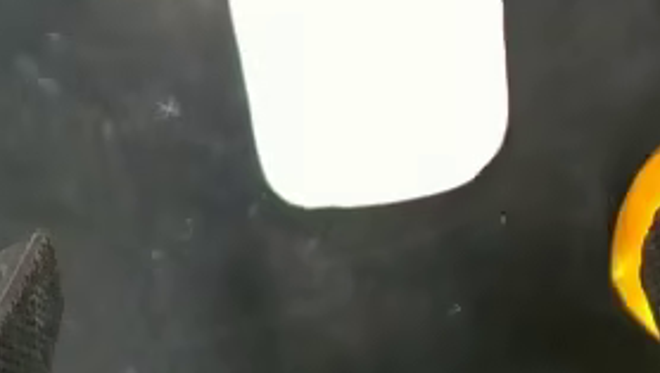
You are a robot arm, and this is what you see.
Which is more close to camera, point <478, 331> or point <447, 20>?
Point <447, 20> sits closer.
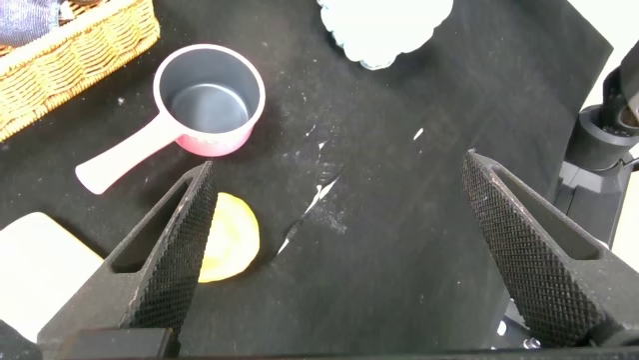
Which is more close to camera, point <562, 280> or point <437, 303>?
Point <562, 280> sits closer.
